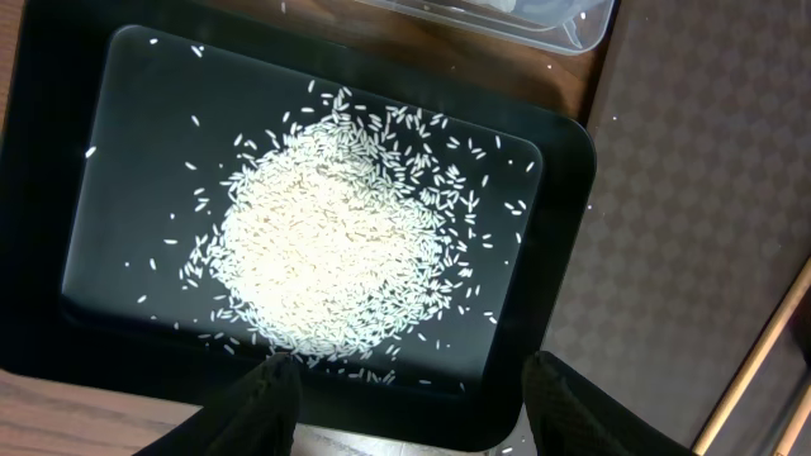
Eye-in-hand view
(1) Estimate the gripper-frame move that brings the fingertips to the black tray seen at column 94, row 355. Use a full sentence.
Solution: The TCP reaches the black tray seen at column 94, row 355 after a tool-frame translation of 16.4 cm to the left, 8.1 cm down and 9.1 cm forward.
